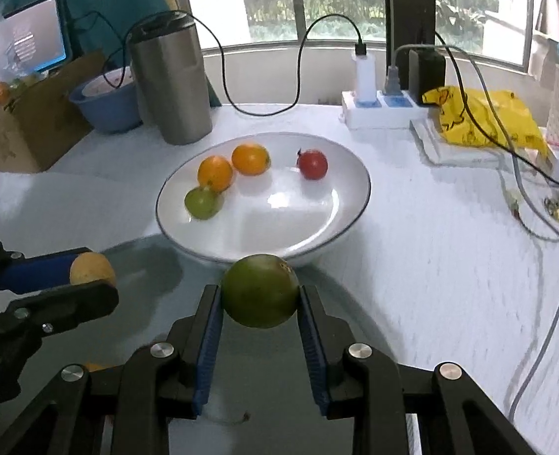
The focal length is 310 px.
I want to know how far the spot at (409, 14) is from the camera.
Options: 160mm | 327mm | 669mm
327mm
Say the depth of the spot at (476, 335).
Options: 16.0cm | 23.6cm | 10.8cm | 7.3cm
16.0cm
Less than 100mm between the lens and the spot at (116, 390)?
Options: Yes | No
Yes
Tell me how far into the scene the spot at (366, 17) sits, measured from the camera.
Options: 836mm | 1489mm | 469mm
1489mm
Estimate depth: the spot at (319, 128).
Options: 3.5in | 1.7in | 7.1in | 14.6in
14.6in
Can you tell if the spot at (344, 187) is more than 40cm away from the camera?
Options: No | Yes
No
